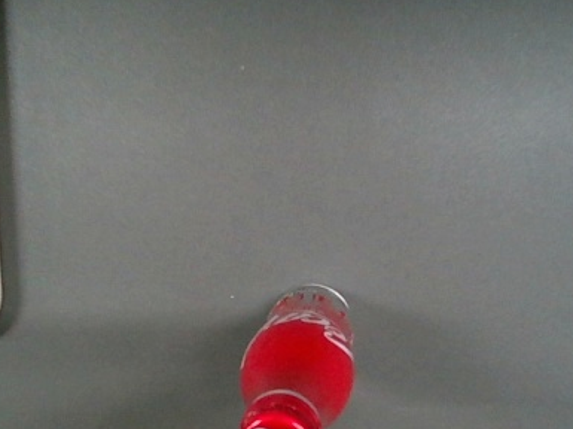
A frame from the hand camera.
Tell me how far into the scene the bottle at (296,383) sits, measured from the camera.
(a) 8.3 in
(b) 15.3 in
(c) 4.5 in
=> (a) 8.3 in
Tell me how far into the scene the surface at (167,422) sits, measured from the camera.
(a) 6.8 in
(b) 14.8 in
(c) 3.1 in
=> (b) 14.8 in
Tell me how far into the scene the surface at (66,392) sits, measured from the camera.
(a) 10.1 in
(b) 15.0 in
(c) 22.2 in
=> (b) 15.0 in
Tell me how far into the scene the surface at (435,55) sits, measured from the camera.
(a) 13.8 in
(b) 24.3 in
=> (a) 13.8 in
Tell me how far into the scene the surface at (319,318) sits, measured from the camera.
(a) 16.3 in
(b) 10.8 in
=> (b) 10.8 in
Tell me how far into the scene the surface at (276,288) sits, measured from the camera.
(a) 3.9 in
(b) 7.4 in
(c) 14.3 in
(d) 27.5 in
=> (c) 14.3 in
